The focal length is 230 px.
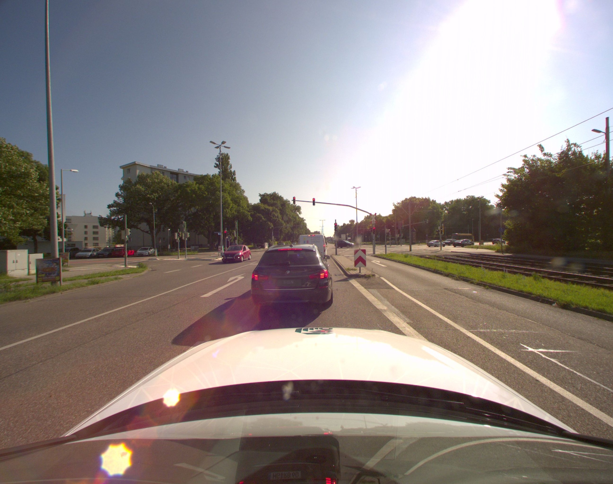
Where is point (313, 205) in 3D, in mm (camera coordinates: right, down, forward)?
(290, -4104, 26792)

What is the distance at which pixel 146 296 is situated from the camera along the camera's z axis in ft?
23.4

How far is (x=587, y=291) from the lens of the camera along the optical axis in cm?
619

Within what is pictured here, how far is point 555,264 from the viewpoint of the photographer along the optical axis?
14.5m

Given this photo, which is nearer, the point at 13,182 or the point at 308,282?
the point at 308,282

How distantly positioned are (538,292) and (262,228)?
53168mm

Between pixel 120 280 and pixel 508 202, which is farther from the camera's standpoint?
pixel 508 202

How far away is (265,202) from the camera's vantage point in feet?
214

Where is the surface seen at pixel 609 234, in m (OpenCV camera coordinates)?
(23.54, -0.47, 18.10)

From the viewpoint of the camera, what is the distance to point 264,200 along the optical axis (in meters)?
64.8

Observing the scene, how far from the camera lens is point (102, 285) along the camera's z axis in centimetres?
982

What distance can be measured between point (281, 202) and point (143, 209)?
3419cm

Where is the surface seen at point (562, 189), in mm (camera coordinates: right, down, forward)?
(21900, -4362, 19934)

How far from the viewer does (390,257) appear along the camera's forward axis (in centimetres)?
1886

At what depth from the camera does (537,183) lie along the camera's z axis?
22.6 meters

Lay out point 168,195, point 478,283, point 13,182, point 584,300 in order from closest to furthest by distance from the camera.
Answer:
point 584,300
point 478,283
point 13,182
point 168,195

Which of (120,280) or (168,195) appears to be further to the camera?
(168,195)

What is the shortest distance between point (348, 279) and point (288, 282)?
461 cm

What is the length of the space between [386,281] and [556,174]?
2357 cm

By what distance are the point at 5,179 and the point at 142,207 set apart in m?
29.1

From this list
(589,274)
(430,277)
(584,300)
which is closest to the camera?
(584,300)

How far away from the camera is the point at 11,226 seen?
1785 cm

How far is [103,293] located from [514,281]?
14.0 metres
